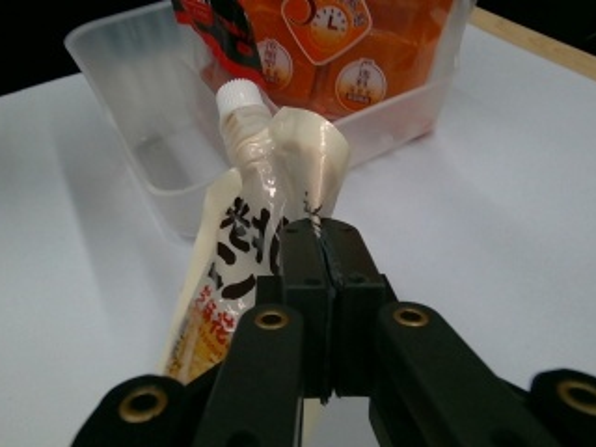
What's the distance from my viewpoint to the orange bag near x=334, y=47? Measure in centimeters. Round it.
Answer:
28 cm
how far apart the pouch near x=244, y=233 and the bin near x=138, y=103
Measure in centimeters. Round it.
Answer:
22 cm
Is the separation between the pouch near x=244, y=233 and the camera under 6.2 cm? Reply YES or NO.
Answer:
NO
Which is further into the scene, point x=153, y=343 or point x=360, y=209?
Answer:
point x=360, y=209
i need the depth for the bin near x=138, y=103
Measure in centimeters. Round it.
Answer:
30 cm
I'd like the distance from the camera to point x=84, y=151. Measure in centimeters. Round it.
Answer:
32 cm
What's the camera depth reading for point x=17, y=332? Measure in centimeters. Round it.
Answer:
22 cm
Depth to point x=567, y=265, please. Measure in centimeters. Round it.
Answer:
23 cm
